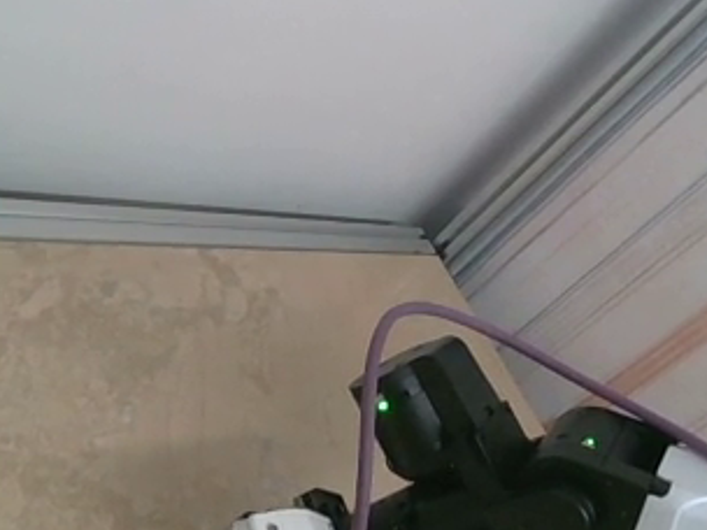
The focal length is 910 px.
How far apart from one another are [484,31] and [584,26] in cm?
13.9

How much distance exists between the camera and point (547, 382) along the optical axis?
3.353 feet

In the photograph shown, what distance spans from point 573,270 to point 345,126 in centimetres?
30.4

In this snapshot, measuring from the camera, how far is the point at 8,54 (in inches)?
26.02

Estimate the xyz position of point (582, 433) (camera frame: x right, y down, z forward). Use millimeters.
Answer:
(121, 90, 480)

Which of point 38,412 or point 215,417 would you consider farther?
point 215,417

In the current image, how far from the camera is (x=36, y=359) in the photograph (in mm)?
614

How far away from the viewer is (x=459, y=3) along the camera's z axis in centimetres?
85.1

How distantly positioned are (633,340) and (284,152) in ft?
1.365

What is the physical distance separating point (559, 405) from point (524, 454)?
53.0 centimetres

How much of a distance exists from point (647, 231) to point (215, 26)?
49.8 centimetres

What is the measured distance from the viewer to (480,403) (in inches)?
20.24

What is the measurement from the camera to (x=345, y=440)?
75.3 centimetres

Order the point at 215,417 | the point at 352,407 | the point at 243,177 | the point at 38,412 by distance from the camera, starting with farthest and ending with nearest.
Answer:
the point at 243,177
the point at 352,407
the point at 215,417
the point at 38,412

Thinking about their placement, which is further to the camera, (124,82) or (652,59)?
(652,59)

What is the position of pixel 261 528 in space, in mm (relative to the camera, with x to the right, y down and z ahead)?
(-51, 146, 496)

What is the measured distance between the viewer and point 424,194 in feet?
3.643

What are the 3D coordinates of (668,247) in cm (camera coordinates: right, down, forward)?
(32.4, -1.7, 94.0)

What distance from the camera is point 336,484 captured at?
0.714 meters

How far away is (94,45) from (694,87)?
0.588m

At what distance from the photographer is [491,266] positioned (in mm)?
1082

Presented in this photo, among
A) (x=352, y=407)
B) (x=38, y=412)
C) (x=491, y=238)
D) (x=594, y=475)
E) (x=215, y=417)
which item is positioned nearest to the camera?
(x=594, y=475)

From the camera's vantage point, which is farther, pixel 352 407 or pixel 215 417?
pixel 352 407
